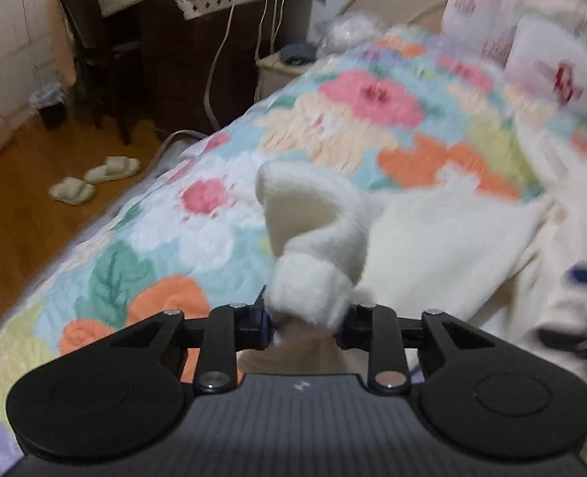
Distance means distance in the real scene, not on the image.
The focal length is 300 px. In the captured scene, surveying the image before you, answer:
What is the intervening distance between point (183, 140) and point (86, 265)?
1044mm

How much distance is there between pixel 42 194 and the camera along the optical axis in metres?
1.044

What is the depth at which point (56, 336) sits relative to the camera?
0.170 m

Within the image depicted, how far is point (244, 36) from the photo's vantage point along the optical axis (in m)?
0.854

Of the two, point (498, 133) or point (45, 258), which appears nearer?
point (498, 133)

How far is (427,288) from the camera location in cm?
19.2

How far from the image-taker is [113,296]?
0.198 m

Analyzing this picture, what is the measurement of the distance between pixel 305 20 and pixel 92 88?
1112 mm

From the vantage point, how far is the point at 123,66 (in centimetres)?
102.2

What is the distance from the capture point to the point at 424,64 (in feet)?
1.761

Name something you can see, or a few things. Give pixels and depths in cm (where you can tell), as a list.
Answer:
- small bin (52,108): 132.4 cm
- cream fleece garment (437,247)
- sleeve (308,290)

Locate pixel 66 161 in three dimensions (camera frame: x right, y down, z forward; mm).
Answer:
(-1172, -374, 1192)

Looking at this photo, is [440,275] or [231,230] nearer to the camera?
[440,275]

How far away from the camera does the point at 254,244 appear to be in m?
0.231

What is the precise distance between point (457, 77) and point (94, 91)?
62.75 inches

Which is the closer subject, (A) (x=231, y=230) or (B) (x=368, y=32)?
(A) (x=231, y=230)

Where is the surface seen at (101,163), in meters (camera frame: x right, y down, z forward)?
(-0.912, -0.342, 1.192)
